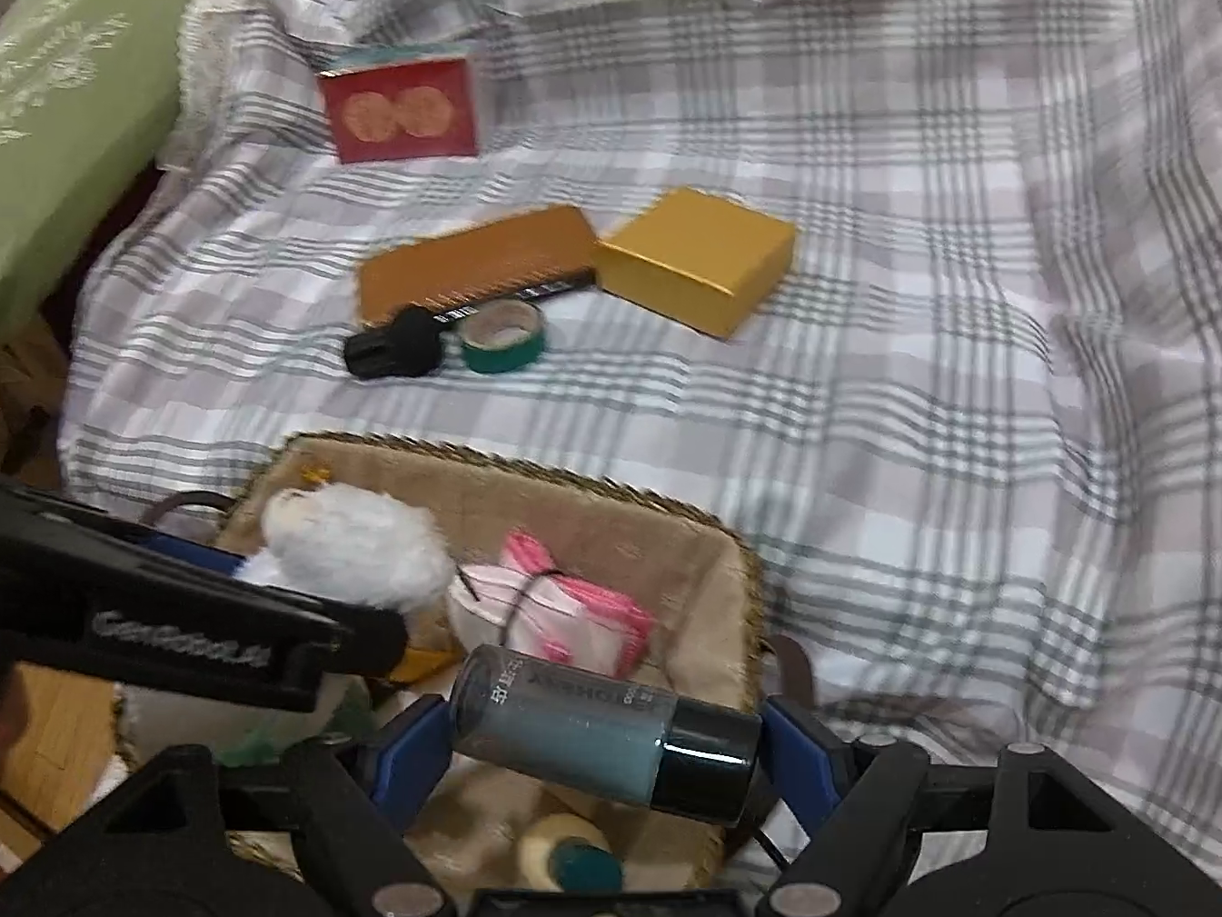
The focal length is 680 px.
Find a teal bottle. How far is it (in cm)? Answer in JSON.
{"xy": [594, 734], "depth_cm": 12.7}
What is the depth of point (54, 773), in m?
0.809
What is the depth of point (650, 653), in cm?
30.8
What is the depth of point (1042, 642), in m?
0.252
